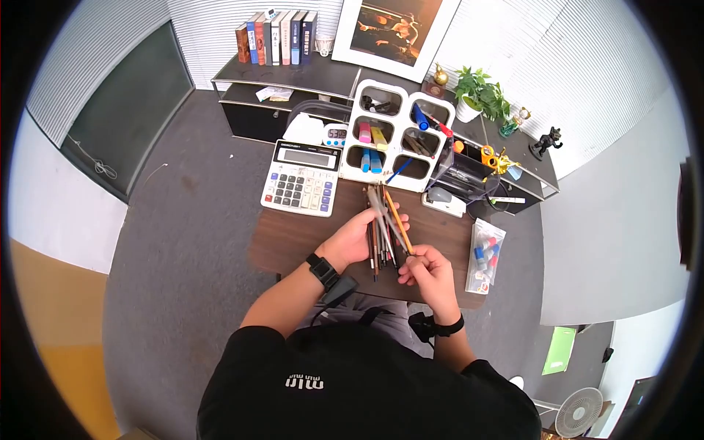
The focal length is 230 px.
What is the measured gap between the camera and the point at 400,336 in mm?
560

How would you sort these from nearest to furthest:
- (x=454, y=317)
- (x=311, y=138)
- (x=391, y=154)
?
1. (x=454, y=317)
2. (x=391, y=154)
3. (x=311, y=138)

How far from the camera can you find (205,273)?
98.7 centimetres

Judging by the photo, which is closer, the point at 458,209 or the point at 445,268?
the point at 445,268

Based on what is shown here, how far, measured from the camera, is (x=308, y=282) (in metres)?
0.384

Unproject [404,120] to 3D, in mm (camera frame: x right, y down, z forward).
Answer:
(108, -189, 428)

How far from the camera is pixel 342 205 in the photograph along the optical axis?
0.506 metres

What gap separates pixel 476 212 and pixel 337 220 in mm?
389

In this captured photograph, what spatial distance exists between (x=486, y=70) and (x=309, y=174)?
1.186 m

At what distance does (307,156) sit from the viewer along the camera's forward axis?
0.507 meters

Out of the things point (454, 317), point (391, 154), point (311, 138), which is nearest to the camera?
point (454, 317)

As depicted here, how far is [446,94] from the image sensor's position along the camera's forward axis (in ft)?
3.198

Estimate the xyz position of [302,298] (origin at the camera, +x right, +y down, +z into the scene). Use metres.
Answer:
(-0.084, 0.148, 0.368)

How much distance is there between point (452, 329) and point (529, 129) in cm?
153.0

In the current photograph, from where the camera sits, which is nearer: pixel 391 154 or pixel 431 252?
pixel 431 252

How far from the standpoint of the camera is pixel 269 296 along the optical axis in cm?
35.7

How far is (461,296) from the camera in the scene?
0.497m

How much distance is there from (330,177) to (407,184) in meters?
0.187

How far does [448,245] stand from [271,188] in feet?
1.403

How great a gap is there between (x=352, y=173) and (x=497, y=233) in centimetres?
41.8

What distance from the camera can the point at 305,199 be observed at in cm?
48.0

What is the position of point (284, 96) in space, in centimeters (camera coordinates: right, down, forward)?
(-35.5, -61.9, 104.9)

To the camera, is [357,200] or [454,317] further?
[357,200]
